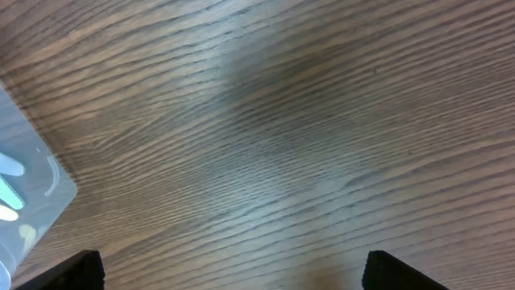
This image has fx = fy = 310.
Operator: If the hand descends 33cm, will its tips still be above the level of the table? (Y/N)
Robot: N
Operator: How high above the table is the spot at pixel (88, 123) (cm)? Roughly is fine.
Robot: About 0cm
